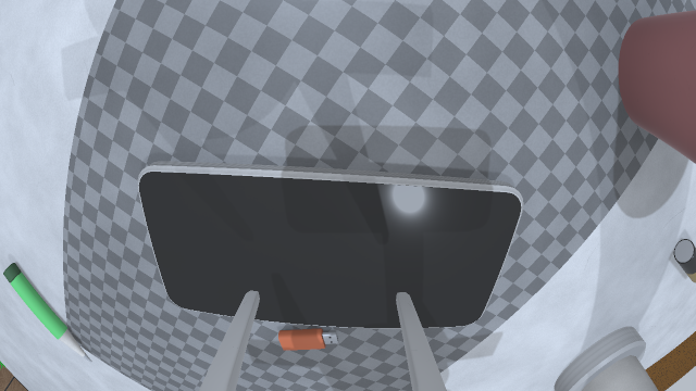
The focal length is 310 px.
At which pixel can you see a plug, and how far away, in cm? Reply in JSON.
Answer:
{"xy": [306, 339], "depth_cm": 14.3}

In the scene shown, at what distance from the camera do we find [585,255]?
133mm

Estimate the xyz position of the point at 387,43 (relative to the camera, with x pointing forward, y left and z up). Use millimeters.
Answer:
(95, -13, 50)

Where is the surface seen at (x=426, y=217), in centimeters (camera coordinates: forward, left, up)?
(11.2, -2.9, -0.8)

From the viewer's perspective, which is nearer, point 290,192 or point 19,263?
point 290,192

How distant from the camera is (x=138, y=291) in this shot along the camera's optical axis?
14.1 cm

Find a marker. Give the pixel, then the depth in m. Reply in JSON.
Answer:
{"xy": [41, 308], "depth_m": 0.146}

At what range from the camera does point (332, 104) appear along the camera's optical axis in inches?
4.06

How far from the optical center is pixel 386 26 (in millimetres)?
92

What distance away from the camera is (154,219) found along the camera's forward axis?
0.370ft

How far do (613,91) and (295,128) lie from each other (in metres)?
0.14

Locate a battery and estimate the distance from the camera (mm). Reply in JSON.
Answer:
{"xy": [686, 257], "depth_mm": 122}

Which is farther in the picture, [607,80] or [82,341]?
[82,341]

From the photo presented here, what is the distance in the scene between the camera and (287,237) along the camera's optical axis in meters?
0.12

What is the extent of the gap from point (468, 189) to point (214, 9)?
0.11 metres

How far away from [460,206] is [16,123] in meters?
0.23

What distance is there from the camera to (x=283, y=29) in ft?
0.30

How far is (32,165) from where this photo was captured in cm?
11.0

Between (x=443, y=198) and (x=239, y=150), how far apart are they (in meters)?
0.08

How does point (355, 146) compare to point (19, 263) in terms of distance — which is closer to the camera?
point (355, 146)

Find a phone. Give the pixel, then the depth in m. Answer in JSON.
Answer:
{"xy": [327, 241], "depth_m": 0.116}
